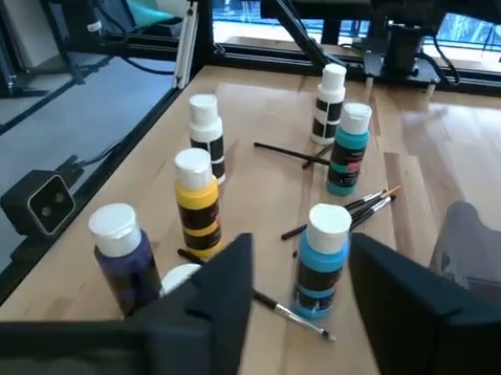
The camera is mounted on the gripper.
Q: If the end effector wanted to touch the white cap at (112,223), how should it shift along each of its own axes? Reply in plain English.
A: The gripper should go 11cm left, 4cm down and 9cm forward.
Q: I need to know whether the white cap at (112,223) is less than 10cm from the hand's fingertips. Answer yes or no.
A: no
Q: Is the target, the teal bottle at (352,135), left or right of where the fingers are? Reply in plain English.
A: Should be right.
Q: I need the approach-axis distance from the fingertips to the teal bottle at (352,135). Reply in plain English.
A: 23cm forward.
